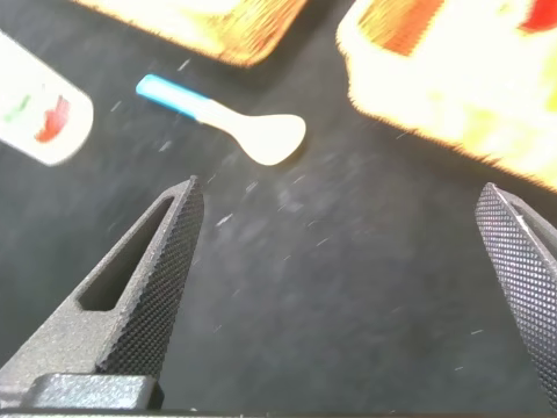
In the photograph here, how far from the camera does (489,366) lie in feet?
0.73

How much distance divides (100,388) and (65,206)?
0.35 m

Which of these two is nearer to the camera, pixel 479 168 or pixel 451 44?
pixel 479 168

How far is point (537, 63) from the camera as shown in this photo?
0.27 metres

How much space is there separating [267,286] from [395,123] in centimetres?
16.3

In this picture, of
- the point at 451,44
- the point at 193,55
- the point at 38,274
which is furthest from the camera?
the point at 193,55

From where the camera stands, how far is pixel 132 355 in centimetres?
8.2

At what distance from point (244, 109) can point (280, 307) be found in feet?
0.59

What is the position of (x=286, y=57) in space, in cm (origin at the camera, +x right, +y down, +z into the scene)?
(0.8, -14.3, 35.6)

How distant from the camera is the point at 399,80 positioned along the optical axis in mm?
244

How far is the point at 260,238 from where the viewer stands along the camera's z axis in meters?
0.30

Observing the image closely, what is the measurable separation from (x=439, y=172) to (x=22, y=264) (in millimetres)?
377

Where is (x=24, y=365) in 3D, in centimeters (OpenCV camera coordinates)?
(-4.6, 2.9, 7.2)

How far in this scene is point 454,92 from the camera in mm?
221

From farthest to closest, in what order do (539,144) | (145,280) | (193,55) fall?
(193,55) → (539,144) → (145,280)

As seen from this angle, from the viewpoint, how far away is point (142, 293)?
0.09 meters

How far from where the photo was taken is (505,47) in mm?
285

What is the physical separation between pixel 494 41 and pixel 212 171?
25.8 cm

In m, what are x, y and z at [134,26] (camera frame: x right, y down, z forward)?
(-0.160, -0.204, 0.437)

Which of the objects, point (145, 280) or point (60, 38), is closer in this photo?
point (145, 280)

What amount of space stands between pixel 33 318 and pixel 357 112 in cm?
33.1

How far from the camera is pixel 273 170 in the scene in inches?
12.57

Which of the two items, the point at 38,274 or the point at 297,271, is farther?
the point at 38,274
